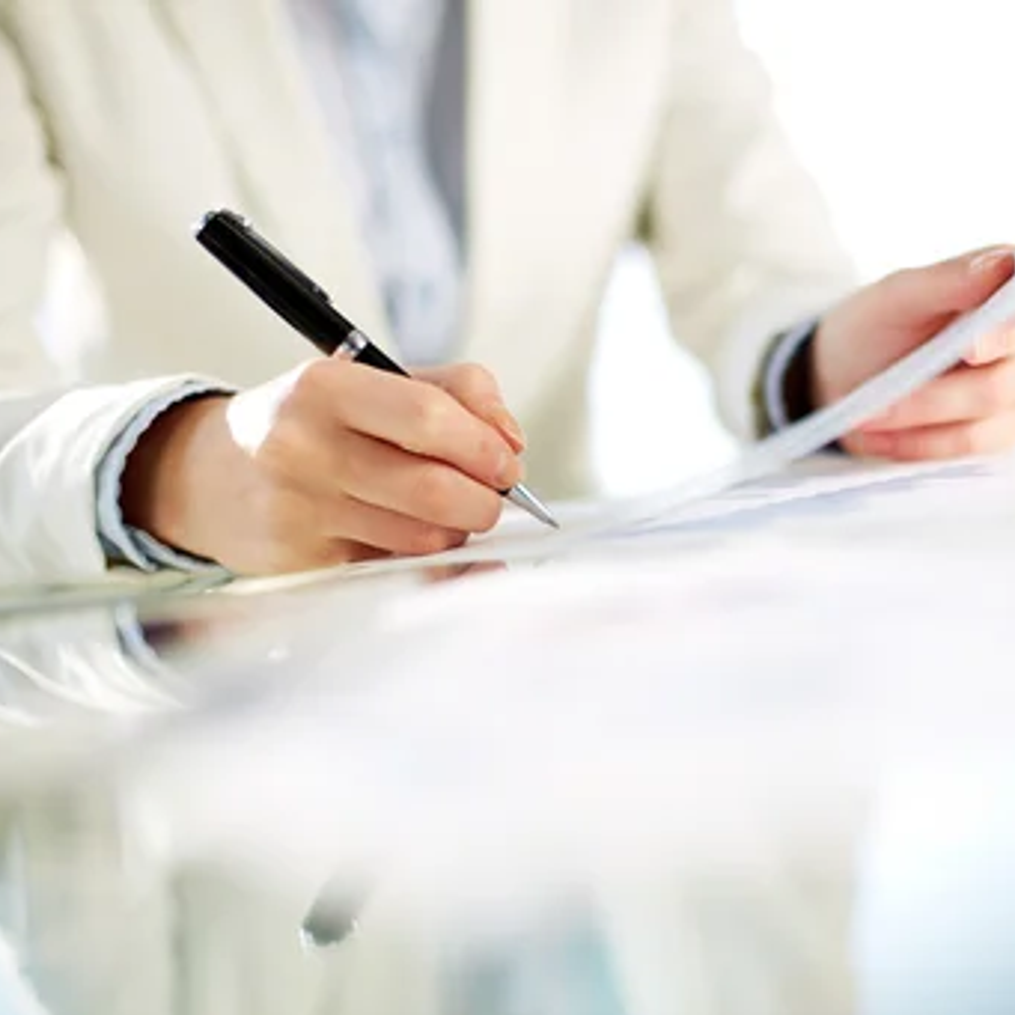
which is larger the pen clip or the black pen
the black pen
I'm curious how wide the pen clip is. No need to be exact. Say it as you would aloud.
four millimetres
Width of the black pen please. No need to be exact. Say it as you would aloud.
thirteen millimetres
